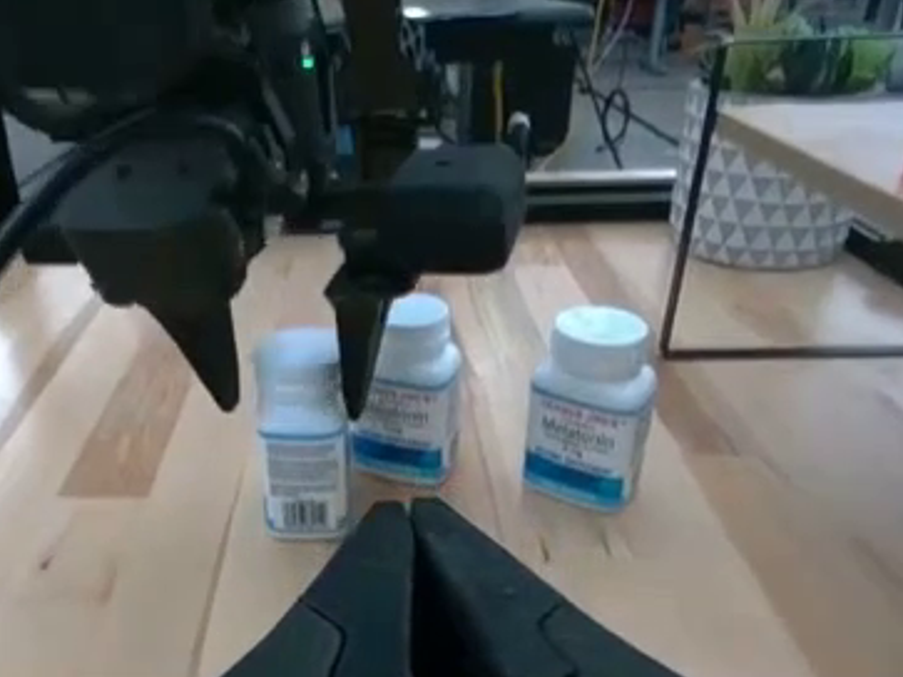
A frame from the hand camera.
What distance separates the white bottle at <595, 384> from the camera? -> 340 millimetres
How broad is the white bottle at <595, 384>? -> 50 millimetres
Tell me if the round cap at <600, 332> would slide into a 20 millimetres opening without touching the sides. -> no
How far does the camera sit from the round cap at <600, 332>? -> 340 millimetres
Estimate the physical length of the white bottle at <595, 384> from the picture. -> 90 millimetres
